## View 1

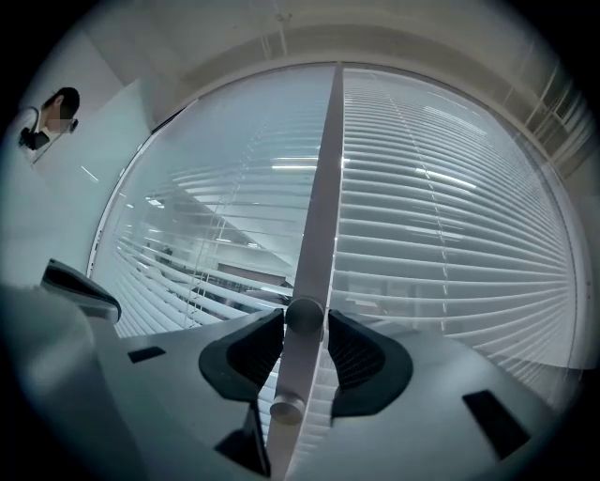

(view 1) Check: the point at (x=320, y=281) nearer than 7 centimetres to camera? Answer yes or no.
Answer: No
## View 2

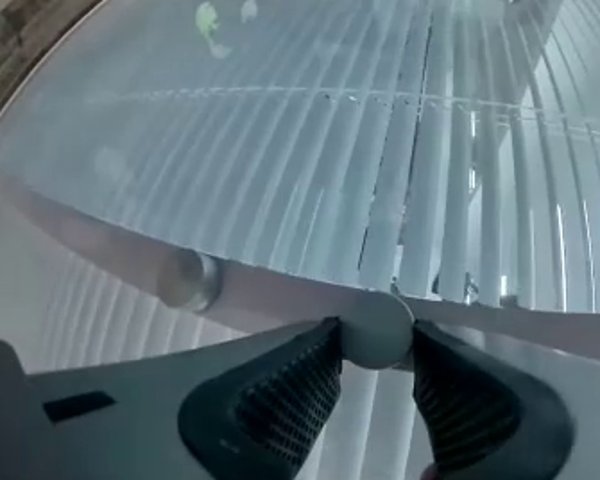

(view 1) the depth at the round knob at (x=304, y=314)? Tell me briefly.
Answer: Estimated at 11.3 centimetres.
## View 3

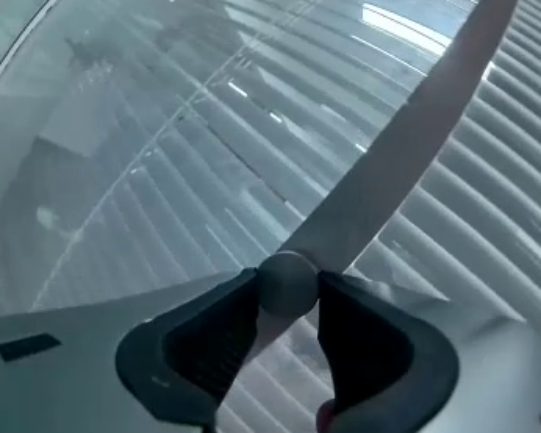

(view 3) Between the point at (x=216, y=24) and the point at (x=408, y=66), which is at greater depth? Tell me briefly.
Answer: Probably the point at (x=216, y=24).
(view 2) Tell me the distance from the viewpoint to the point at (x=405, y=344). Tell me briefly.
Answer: Approximately 11.0 centimetres.
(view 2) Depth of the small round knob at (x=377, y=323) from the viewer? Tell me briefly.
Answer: 11.5 centimetres from the camera.
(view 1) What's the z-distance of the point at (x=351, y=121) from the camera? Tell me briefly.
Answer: About 22.0 centimetres from the camera.
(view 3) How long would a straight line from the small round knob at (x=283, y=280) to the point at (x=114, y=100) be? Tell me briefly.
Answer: Best guess: 25.1 centimetres.
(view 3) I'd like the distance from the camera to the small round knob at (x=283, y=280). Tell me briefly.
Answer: Close to 12.1 centimetres.
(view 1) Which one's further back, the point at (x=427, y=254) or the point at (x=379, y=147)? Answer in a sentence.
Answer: My answer is the point at (x=379, y=147).
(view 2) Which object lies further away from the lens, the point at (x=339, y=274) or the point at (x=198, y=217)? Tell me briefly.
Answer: Probably the point at (x=198, y=217).
